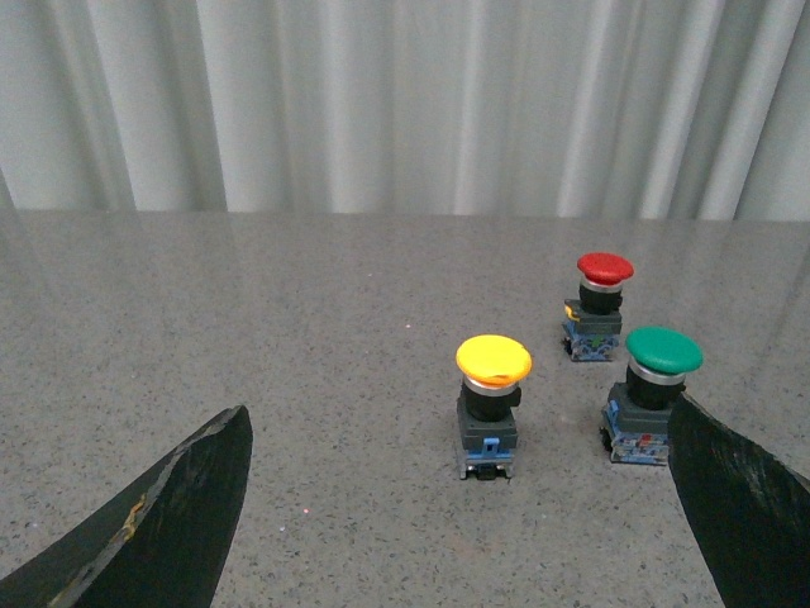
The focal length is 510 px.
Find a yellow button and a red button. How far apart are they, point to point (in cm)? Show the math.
Yellow button: pixel (490, 360), depth ≈ 25.7 cm
Red button: pixel (603, 269), depth ≈ 35.0 cm
Difference across the image ≈ 10.9 cm
Depth difference = 35.0 - 25.7 = 9.3 cm
Straight-line distance = √(difference across the image² + depth difference²) = √(10.9² + 9.3²) = 14.3 cm
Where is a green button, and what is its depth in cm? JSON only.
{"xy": [665, 351], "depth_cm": 26.1}
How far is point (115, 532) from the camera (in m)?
0.065
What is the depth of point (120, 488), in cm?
27.4
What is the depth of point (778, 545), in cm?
7.3
